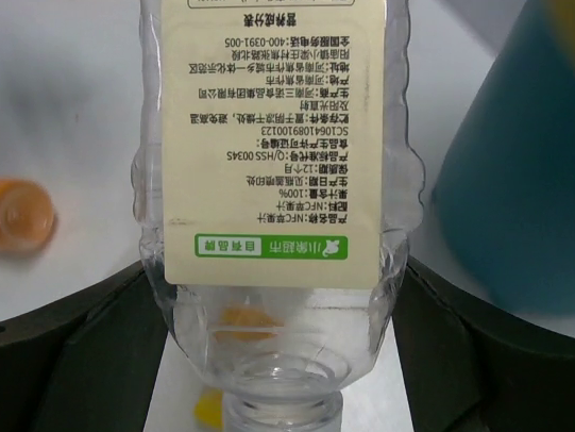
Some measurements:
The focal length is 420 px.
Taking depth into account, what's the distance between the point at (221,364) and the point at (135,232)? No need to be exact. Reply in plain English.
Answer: Somewhere around 13 inches.
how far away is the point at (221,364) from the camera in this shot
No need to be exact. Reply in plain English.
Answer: Around 4 inches.
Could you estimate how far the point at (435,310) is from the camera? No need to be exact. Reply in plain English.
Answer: Depth: 4 inches.
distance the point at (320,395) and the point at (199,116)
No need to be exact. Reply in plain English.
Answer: Somewhere around 3 inches.
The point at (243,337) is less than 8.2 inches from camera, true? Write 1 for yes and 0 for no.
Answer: 1
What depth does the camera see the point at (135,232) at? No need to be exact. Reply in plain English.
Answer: I'd say 16 inches.
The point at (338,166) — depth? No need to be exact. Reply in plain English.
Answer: I'd say 4 inches.
